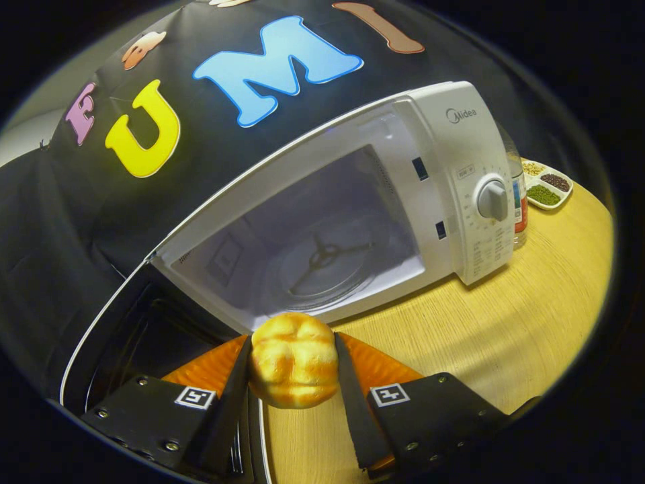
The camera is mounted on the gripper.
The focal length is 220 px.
Prompt: Between the spot at (x=150, y=229) and the open white microwave at (x=462, y=174), what's closest to the camera?
A: the spot at (x=150, y=229) B: the open white microwave at (x=462, y=174)
Response: B

Prompt: i need the depth for the spot at (x=123, y=275)
A: 616mm B: 323mm C: 1174mm
Response: A

Prompt: Which is nearer in depth, the spot at (x=206, y=156) or the spot at (x=447, y=181)?
A: the spot at (x=447, y=181) B: the spot at (x=206, y=156)
Response: A

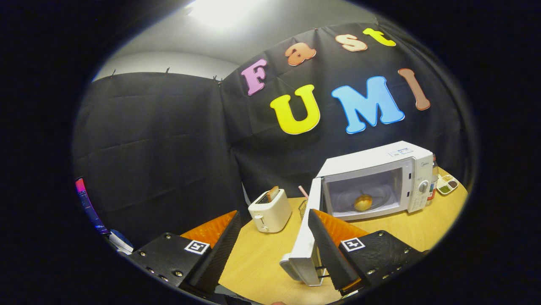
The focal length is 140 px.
Prompt: Between the white microwave at (x=380, y=167) and the white toaster at (x=270, y=209), what's closest to the camera?
A: the white toaster B: the white microwave
Response: B

Prompt: i need the depth for the wooden table at (x=262, y=254)
A: 101mm B: 194mm C: 52mm D: 375mm
Response: D

Prompt: Which is nearer in depth, the spot at (x=316, y=94) or the round golden bun at (x=363, y=202)?
A: the spot at (x=316, y=94) B: the round golden bun at (x=363, y=202)
Response: B

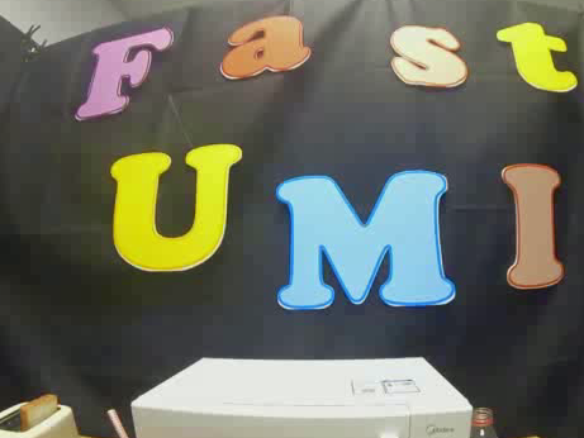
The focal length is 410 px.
Prompt: Between the spot at (x=134, y=394) and the spot at (x=193, y=369), what's closest to the camera?
A: the spot at (x=134, y=394) B: the spot at (x=193, y=369)
Response: B

Prompt: i need the depth for the spot at (x=93, y=343)
A: 810mm B: 579mm C: 1135mm
Response: A

Prompt: Which is nearer in depth, the spot at (x=5, y=184) or the spot at (x=574, y=261)?
A: the spot at (x=574, y=261) B: the spot at (x=5, y=184)
Response: A

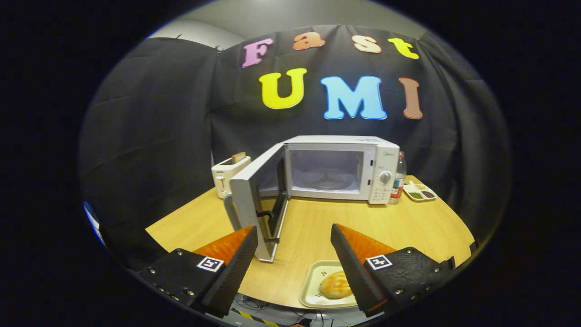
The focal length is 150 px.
Prompt: Between the wooden bench at (x=408, y=227) and the spot at (x=196, y=215), what's closest to the camera?
A: the spot at (x=196, y=215) B: the wooden bench at (x=408, y=227)
Response: B

Prompt: i need the depth for the spot at (x=248, y=221)
A: 202mm B: 327mm C: 125mm
Response: A

Prompt: Which is nearer in depth, the spot at (x=219, y=235) or the spot at (x=363, y=128)?
A: the spot at (x=219, y=235) B: the spot at (x=363, y=128)
Response: A

